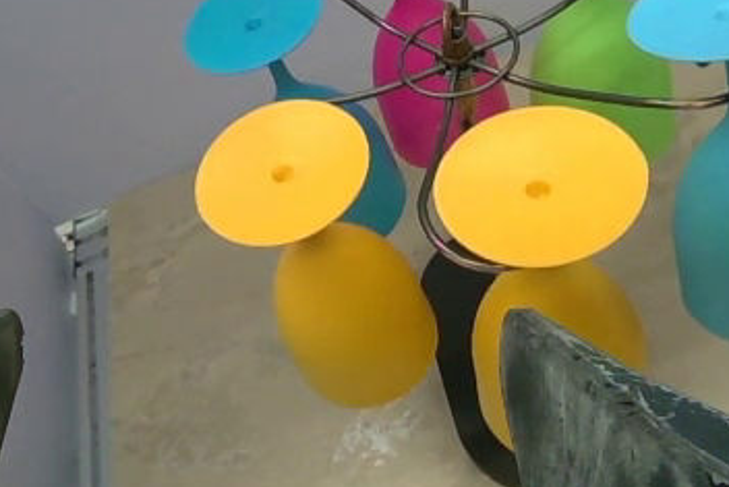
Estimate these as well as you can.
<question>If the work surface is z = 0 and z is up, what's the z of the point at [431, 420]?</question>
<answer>0.0 cm</answer>
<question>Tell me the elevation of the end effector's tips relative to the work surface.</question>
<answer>45.8 cm</answer>
